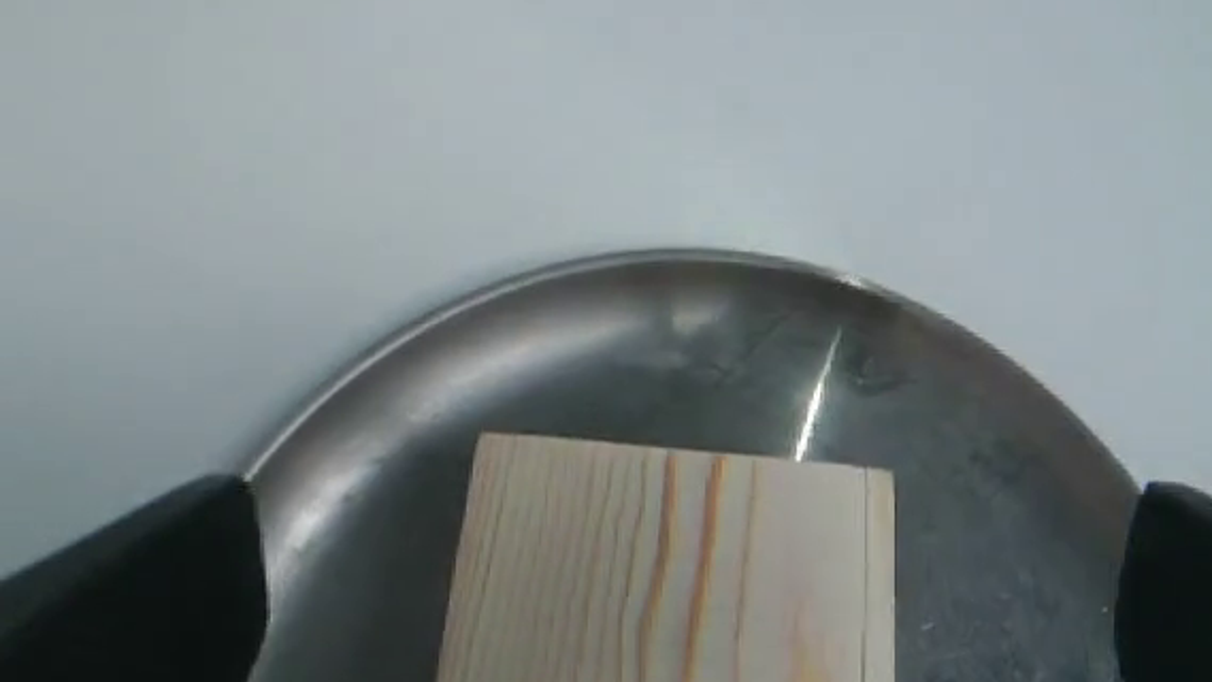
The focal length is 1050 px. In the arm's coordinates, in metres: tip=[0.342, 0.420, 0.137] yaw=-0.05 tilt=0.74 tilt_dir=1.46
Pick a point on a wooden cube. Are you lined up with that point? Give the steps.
Wooden cube: pixel (674, 553)
Going straight down, the gripper lands at: (657, 650)
Offset right in the picture ≈ 0.002 m
Offset up in the picture ≈ 0.017 m
Picture right, in the arm's axes = (cos(yaw), sin(yaw)) = (cos(-0.05), sin(-0.05)) = (0.999, -0.050)
Picture up, in the arm's axes = (-sin(yaw), cos(yaw)) = (0.050, 0.999)
Move = offset right × picture right + offset up × picture up = 0.002 × (0.999, -0.050) + 0.017 × (0.050, 0.999) = (0.003, 0.017) m
New position = tip + move = (0.342, 0.420) + (0.003, 0.017) = (0.345, 0.437) m
Distance to move = √(0.003² + 0.017²) = 0.017 m
Lined up (within 0.02 m)? 0.017 < 0.02, so yes
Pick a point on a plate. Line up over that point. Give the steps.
Plate: pixel (640, 307)
Going straight down, the gripper lands at: (657, 650)
Offset right in the picture ≈ -0.002 m
Offset up in the picture ≈ 0.097 m
Picture right, in the arm's axes = (cos(yaw), sin(yaw)) = (cos(-0.05), sin(-0.05)) = (0.999, -0.050)
Picture up, in the arm's axes = (-sin(yaw), cos(yaw)) = (0.050, 0.999)
Move = offset right × picture right + offset up × picture up = -0.002 × (0.999, -0.050) + 0.097 × (0.050, 0.999) = (0.003, 0.097) m
New position = tip + move = (0.342, 0.420) + (0.003, 0.097) = (0.345, 0.517) m
Distance to move = √(0.003² + 0.097²) = 0.097 m
Lined up already (within 0.02 m)? 0.097 ≥ 0.02, so no
